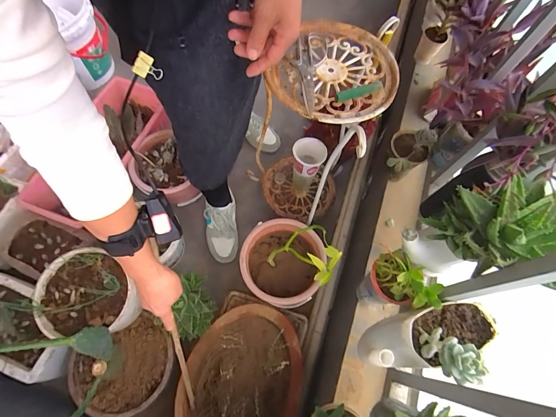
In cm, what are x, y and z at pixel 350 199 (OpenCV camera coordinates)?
(23.7, -2.9, 102.1)

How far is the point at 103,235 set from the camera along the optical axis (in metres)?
0.388

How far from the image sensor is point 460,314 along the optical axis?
47.0 cm

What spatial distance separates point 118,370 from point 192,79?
0.680 m

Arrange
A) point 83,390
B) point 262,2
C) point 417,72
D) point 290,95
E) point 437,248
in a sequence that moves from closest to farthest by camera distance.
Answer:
1. point 262,2
2. point 437,248
3. point 290,95
4. point 83,390
5. point 417,72

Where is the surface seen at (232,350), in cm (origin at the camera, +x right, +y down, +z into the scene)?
(-11.0, 34.6, 76.4)

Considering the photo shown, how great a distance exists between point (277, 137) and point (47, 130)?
852mm

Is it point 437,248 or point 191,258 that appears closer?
point 437,248

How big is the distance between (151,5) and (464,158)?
563 mm

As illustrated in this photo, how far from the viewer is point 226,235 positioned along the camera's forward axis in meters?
0.941

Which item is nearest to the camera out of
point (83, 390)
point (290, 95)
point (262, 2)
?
point (262, 2)

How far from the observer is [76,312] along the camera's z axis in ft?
2.131

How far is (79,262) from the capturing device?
68.0cm

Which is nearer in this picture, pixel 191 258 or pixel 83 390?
pixel 83 390

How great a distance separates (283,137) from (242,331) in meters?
0.661

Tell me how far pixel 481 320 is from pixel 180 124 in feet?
1.985

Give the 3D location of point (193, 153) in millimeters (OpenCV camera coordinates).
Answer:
(-177, -115, 656)

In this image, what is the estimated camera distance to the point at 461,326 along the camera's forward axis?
463 millimetres

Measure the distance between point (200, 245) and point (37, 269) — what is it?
43.2cm

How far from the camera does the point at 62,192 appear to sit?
0.341 metres

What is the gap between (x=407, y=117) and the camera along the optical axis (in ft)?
2.878

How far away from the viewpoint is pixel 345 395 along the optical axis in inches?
24.97

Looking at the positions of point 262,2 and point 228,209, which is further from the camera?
point 228,209
